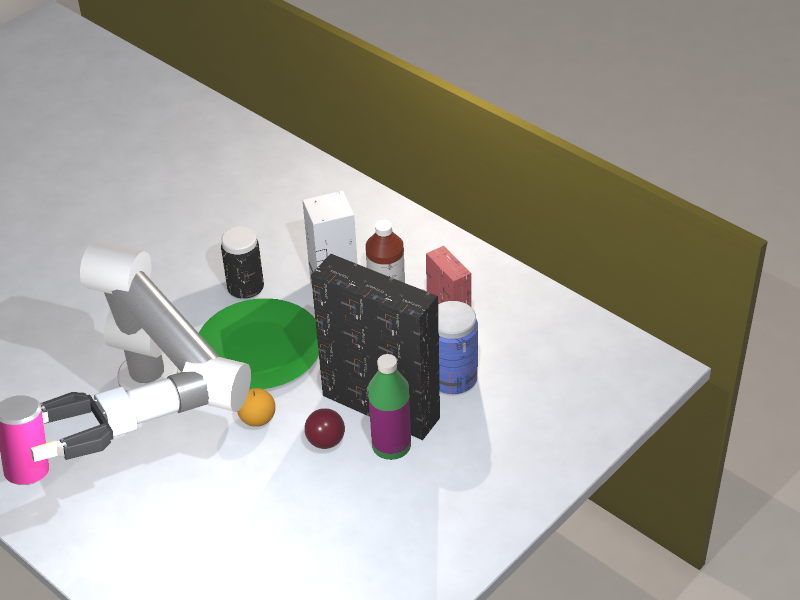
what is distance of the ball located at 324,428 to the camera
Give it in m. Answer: about 2.35 m
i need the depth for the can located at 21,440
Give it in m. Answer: about 2.08 m
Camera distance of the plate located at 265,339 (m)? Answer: about 2.58 m
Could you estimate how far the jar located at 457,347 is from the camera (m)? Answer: about 2.39 m
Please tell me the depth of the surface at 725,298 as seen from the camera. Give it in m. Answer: about 2.51 m
